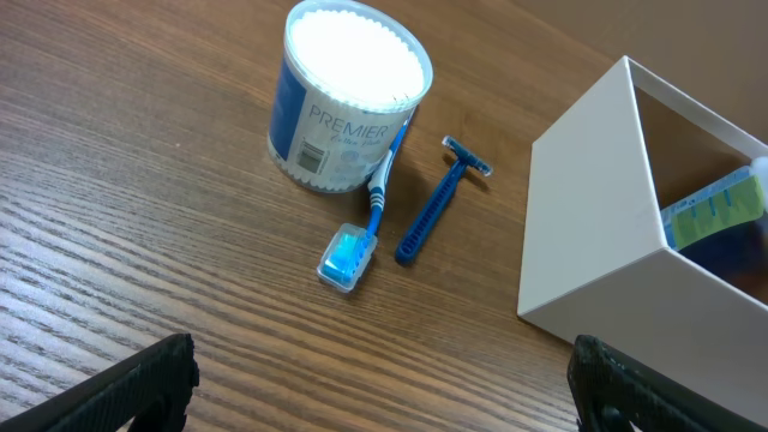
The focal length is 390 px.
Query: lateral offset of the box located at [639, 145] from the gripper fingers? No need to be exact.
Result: Looks like 14 centimetres to the right.
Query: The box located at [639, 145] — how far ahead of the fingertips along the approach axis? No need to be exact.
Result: About 14 centimetres, forward only.
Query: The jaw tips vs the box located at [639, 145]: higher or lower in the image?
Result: The jaw tips are lower in the image.
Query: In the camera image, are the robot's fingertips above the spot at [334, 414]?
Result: Yes.
